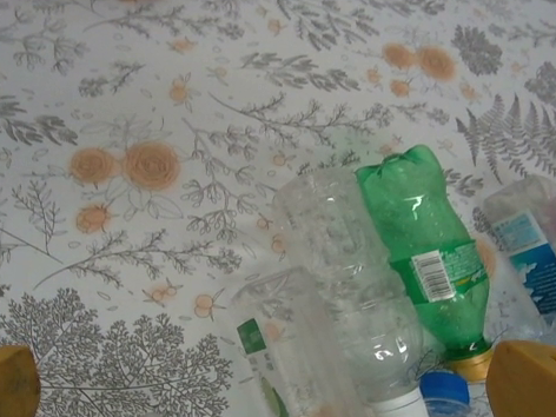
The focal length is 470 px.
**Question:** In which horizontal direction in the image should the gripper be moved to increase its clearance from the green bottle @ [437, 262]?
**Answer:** left

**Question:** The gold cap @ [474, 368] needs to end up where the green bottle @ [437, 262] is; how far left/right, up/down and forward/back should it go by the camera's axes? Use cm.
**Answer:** left 3 cm / up 7 cm / back 1 cm

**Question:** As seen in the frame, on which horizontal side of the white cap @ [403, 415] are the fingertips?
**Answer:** left

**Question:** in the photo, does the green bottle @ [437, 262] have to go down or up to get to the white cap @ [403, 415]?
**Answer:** down

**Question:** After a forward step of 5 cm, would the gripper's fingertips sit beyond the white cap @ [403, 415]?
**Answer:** no

